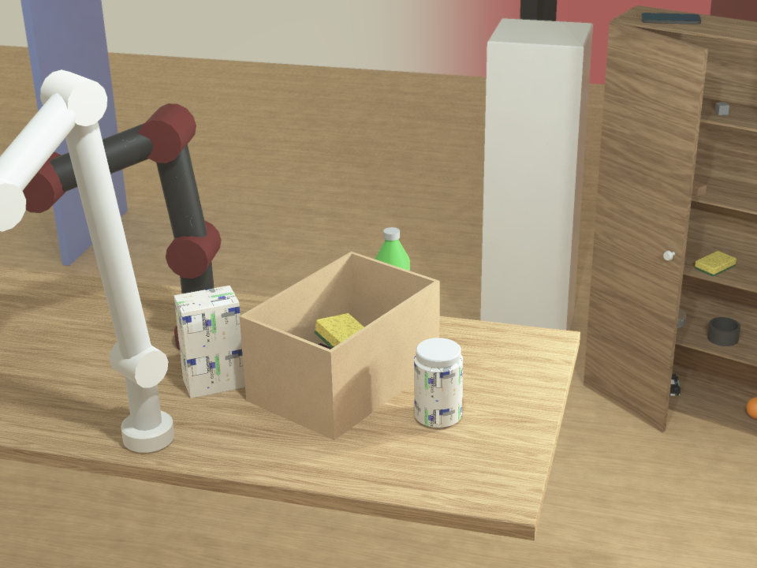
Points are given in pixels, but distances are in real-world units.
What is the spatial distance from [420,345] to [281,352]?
231 millimetres

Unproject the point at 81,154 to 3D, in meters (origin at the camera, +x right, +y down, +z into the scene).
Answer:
(-0.423, -0.185, 1.736)

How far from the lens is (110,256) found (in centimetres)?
182.7

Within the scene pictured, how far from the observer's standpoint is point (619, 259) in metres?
3.580

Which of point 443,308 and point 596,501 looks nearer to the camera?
point 596,501

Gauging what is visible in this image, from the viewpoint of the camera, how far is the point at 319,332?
2.162 metres

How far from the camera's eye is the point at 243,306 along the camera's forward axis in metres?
2.432

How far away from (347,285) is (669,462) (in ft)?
5.328

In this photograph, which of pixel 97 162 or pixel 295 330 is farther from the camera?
pixel 295 330

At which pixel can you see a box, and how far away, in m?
(210, 341), 2.102 m

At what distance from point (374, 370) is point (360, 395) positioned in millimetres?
50

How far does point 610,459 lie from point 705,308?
0.581m

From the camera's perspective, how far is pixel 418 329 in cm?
213.6

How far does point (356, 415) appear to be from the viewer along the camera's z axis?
2054 millimetres

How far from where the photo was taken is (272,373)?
6.742 ft

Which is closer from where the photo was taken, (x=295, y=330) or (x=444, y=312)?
(x=295, y=330)

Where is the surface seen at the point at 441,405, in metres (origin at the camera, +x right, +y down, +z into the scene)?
(0.105, 0.200, 2.017)

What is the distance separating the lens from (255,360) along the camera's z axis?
6.790 ft
